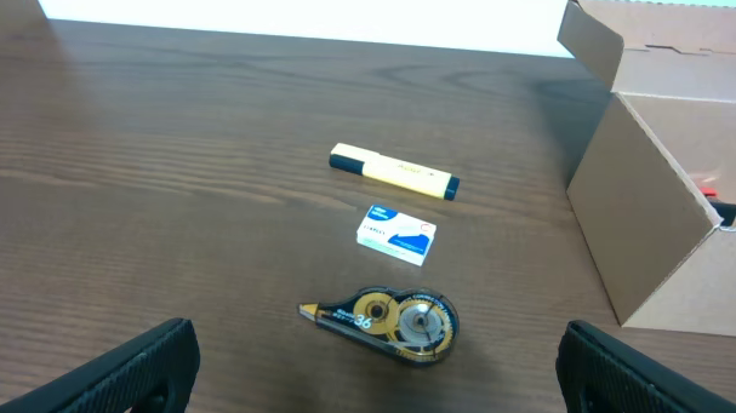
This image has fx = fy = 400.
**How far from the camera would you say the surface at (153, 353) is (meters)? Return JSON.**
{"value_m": 0.079}

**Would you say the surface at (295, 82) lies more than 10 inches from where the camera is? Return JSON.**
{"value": true}

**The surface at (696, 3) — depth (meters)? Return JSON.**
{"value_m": 0.503}

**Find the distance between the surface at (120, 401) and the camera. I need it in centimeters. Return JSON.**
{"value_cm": 7.0}

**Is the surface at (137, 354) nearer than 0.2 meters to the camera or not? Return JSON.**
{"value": true}

